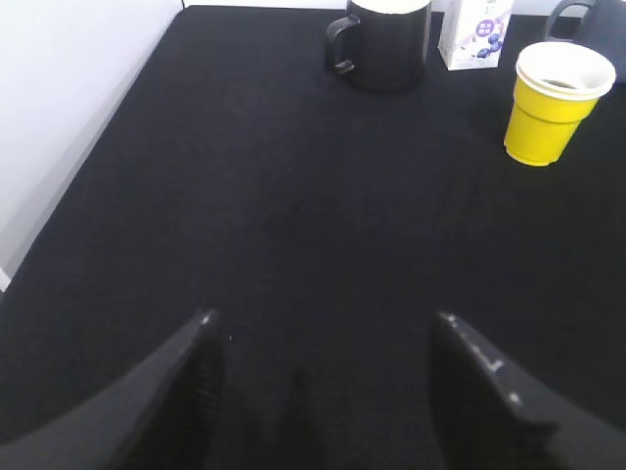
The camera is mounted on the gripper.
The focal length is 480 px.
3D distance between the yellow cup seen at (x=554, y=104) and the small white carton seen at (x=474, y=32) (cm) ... 16.8
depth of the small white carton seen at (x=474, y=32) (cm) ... 50.2
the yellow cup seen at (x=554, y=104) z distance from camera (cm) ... 37.1
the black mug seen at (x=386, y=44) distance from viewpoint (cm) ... 46.8
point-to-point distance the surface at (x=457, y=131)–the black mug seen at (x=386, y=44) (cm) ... 10.9
